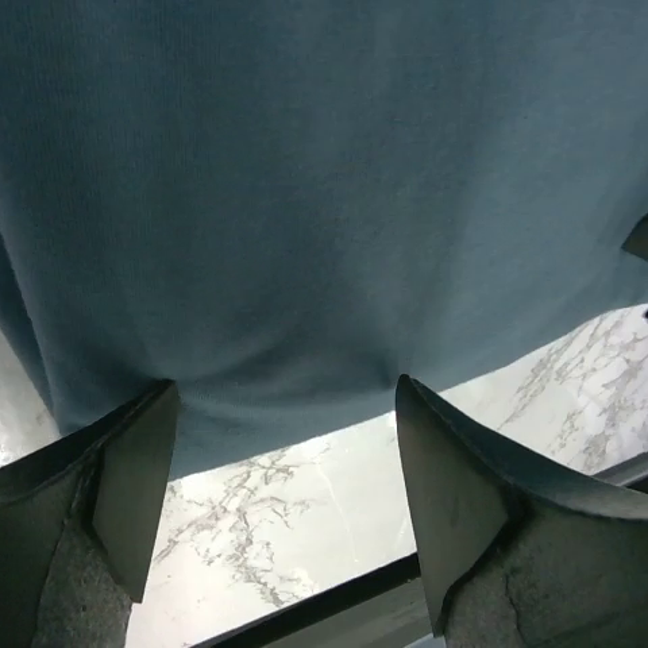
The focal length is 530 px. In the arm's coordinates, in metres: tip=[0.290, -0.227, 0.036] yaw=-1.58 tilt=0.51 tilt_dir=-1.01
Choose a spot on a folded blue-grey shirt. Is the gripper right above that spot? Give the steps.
Folded blue-grey shirt: pixel (294, 203)
Spot straight below the gripper: (268, 372)
Offset right in the picture: about 0.008 m
Offset up in the picture: about 0.053 m
Picture right, in the arm's axes = (cos(yaw), sin(yaw)) = (cos(-1.58), sin(-1.58)) = (-0.009, -1.000)
Picture up, in the arm's axes = (-sin(yaw), cos(yaw)) = (1.000, -0.009)
Move = offset right * picture right + offset up * picture up = 0.008 * (-0.009, -1.000) + 0.053 * (1.000, -0.009) = (0.053, -0.008) m
New position = tip + move = (0.290, -0.227) + (0.053, -0.008) = (0.343, -0.235) m
Length of the move = sqrt(0.053^2 + (-0.008)^2) = 0.054 m
Lined up (within 0.02 m)? 0.054 >= 0.02, so no
